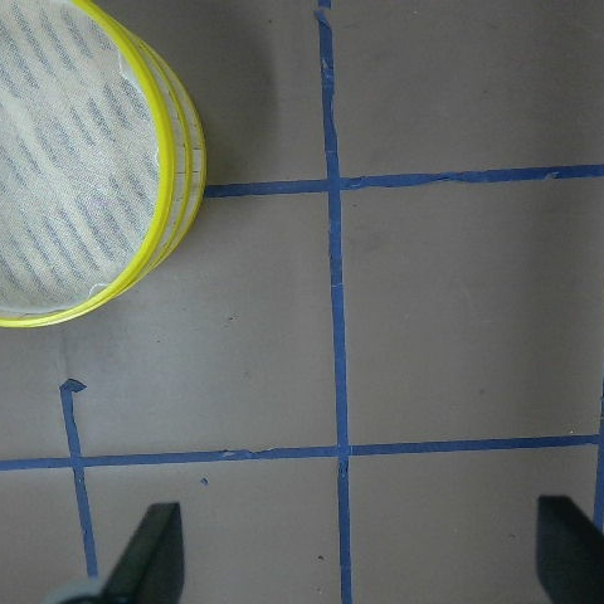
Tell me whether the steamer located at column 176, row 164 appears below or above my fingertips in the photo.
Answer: Above.
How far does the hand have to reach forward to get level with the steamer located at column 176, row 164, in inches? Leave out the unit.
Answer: 8.7
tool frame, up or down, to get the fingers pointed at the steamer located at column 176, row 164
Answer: up
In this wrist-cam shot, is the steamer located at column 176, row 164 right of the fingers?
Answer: No.
